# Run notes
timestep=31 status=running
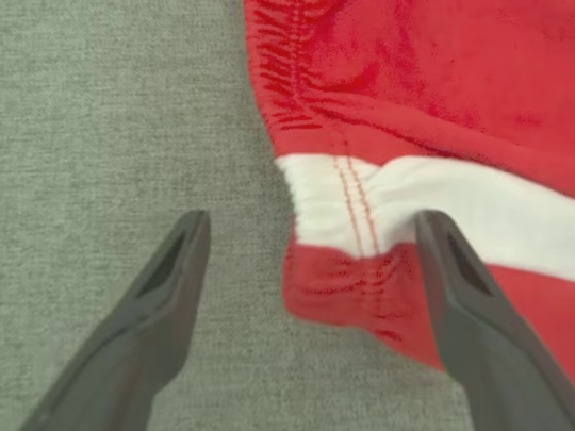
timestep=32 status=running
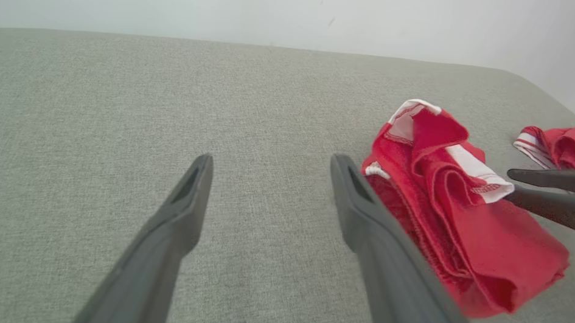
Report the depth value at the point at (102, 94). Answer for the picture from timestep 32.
Roughly 10 inches.
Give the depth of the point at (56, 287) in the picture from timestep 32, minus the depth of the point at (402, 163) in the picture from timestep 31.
2 inches.
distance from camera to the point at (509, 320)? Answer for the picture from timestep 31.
Roughly 3 inches.
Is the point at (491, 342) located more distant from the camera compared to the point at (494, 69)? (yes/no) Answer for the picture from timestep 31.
No.
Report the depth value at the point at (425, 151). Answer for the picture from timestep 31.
Roughly 5 inches.
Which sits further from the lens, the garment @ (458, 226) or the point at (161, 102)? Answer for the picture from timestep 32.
The point at (161, 102).
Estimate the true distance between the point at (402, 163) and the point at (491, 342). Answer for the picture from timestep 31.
Roughly 2 inches.
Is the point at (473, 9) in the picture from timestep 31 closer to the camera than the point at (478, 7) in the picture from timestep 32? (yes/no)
Yes.
